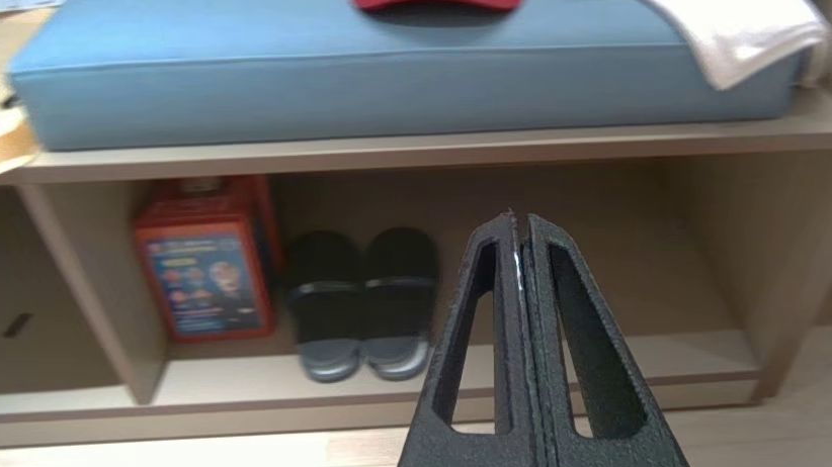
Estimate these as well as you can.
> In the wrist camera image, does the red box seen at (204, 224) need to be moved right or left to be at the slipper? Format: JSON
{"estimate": "right"}
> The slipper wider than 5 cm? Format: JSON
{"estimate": true}
